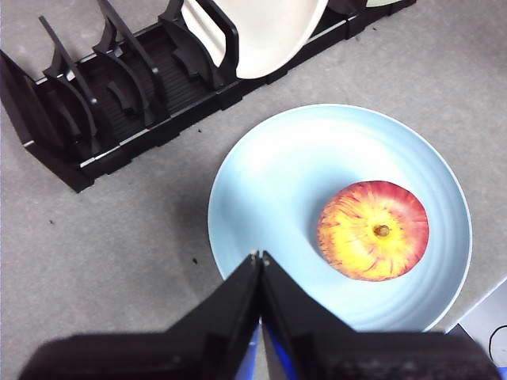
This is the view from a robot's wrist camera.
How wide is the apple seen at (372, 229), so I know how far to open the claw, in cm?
roughly 7.7 cm

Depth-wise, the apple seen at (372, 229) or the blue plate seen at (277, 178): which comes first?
the apple

